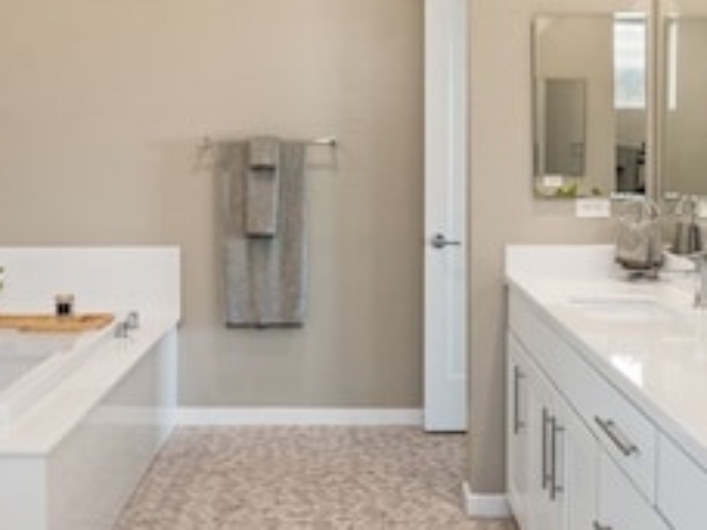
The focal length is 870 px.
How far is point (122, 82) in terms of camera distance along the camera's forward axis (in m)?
4.03

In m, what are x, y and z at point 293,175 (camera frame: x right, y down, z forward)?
(-0.28, -0.43, 3.99)

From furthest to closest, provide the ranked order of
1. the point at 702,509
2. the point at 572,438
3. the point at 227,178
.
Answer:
1. the point at 227,178
2. the point at 572,438
3. the point at 702,509

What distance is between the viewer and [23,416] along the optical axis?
2722 millimetres

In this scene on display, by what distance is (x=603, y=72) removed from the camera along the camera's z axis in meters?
3.01

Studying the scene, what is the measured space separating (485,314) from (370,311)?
1.12 metres

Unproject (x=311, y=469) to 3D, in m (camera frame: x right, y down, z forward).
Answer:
(-0.17, 0.80, 3.69)

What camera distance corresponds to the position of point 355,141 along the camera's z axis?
13.4ft

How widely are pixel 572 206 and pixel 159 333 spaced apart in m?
1.90

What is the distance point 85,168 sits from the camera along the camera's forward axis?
4107 millimetres

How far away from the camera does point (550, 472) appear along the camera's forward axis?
2516 millimetres

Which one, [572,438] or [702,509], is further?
[572,438]

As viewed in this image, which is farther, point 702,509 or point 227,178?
point 227,178

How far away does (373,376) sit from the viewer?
423 cm

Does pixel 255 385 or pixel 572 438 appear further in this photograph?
pixel 255 385

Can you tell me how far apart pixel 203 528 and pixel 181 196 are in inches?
62.4

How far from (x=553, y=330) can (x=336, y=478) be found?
1.47 metres

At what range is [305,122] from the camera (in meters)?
4.05

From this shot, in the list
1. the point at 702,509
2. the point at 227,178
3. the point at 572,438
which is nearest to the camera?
the point at 702,509

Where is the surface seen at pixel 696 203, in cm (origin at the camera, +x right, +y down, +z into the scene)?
(109, -21, 277)

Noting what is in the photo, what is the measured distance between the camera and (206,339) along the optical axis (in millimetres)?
4215

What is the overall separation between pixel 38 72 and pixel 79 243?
824 millimetres

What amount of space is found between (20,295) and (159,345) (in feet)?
2.48
